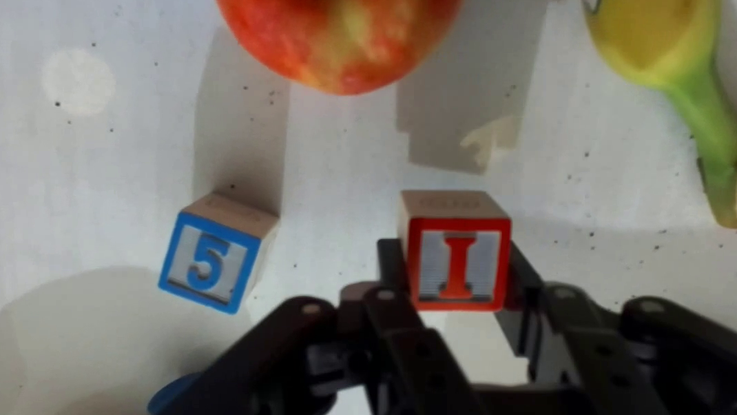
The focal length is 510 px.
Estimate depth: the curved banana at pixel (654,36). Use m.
The curved banana at pixel (654,36) sits about 0.149 m away.
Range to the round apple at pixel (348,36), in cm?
12.6 cm.
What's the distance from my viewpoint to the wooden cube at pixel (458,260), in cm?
Its depth is about 14.8 cm.
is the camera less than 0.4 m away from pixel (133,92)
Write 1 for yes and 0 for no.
1
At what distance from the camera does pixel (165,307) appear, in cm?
Maybe 20.5 cm.
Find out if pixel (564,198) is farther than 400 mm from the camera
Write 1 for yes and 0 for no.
0
